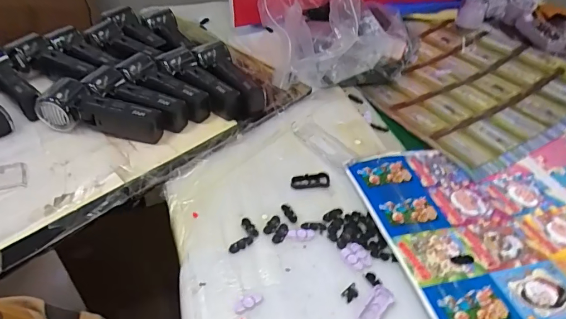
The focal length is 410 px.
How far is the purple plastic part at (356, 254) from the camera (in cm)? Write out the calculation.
Endpoints: (346, 246), (368, 267)
Real size ≈ 3.4 cm
Size in the image = √((368 − 346)² + (267 − 246)²) = 30 px
Distance = focal length × real size / size in the image = 410 × 3.4 / 30 = 46.5 cm
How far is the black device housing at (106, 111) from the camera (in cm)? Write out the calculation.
Endpoints: (40, 96), (159, 140)
Real size ≈ 17.4 cm
Size in the image = √((159 − 40)² + (140 − 96)²) = 127 px
Distance = focal length × real size / size in the image = 410 × 17.4 / 127 = 56.2 cm
